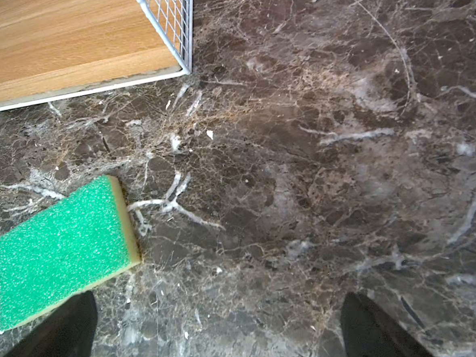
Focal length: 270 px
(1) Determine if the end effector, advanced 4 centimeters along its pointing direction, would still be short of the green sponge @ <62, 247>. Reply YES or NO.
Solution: YES
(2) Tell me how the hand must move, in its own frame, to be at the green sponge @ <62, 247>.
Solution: 12 centimeters left, 7 centimeters down, 10 centimeters forward
